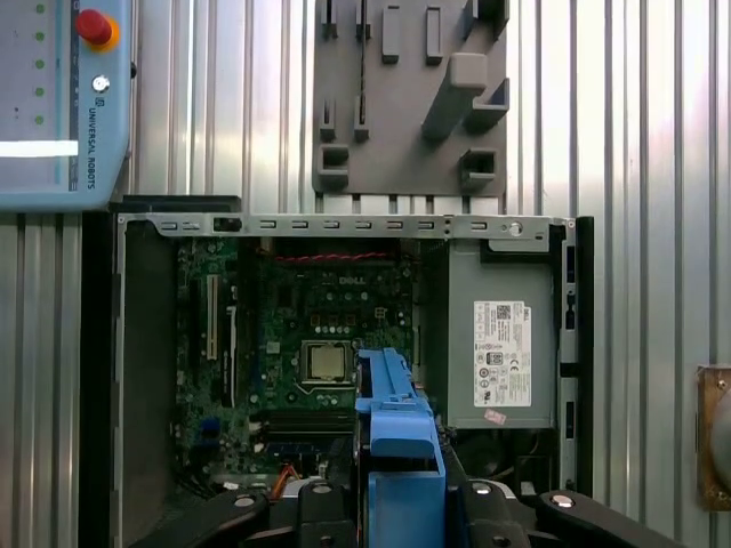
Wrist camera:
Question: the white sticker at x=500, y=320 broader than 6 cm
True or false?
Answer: false

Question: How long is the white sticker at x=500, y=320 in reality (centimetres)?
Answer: 7.7 cm

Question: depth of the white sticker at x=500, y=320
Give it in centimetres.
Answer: 33.2 cm

